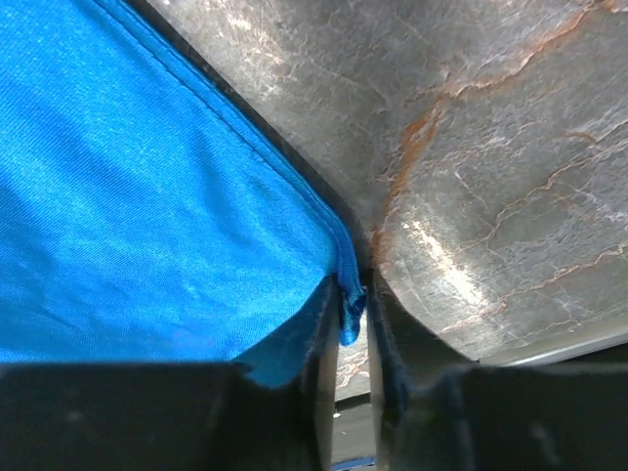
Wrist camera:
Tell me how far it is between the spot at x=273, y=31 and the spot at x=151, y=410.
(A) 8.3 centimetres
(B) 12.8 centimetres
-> A
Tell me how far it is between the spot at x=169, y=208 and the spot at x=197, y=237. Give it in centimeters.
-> 1.3 centimetres.
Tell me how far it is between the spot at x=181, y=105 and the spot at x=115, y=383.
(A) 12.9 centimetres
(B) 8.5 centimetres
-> B
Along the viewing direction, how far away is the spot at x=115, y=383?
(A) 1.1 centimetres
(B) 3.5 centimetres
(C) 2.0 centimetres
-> B
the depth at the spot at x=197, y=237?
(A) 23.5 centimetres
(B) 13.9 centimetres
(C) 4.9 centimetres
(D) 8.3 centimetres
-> B
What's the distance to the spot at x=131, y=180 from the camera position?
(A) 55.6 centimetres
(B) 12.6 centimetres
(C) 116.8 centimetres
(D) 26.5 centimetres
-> B
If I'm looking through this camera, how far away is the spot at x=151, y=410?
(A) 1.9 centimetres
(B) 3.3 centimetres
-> B
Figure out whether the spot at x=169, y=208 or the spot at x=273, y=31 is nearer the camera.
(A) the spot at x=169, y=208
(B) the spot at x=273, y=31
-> B
